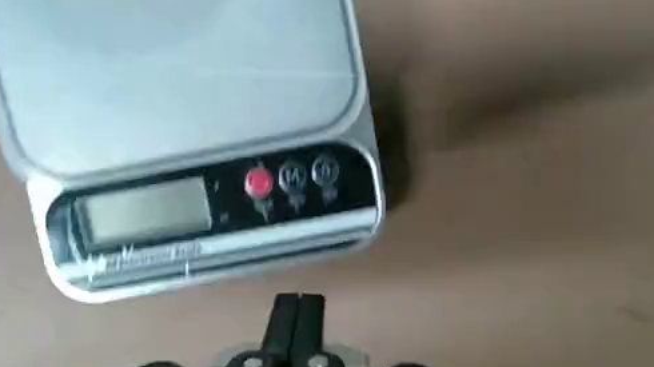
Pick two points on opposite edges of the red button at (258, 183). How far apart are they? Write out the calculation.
True size ≈ 1.5 cm
Endpoints: (258, 166), (258, 199)
Apparent size = 199 - 166 = 33 px
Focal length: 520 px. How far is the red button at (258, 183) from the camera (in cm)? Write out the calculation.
Depth = focal length · true size / apparent size = 520 · 1.5 / 33 = 23.6 cm
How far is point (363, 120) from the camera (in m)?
0.228
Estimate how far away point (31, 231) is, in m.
0.238
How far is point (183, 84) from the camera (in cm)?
20.2
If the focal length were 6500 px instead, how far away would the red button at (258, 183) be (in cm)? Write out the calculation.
Depth = focal length · true size / apparent size = 6500 · 1.5 / 33 = 295.5 cm
